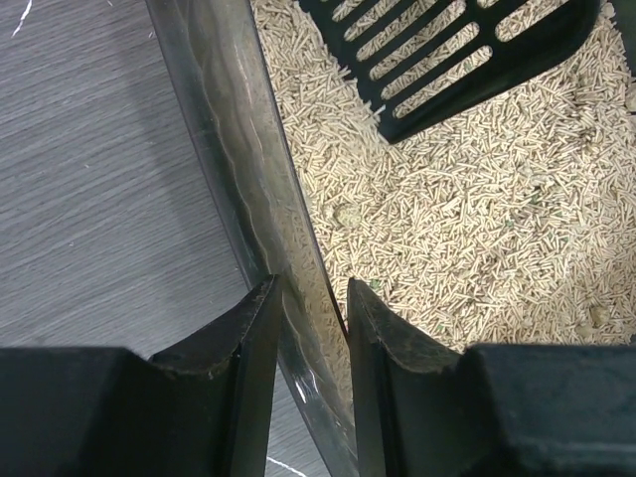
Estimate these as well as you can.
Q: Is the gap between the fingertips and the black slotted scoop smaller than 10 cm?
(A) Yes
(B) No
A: (B)
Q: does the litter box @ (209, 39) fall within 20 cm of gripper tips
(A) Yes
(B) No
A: (A)
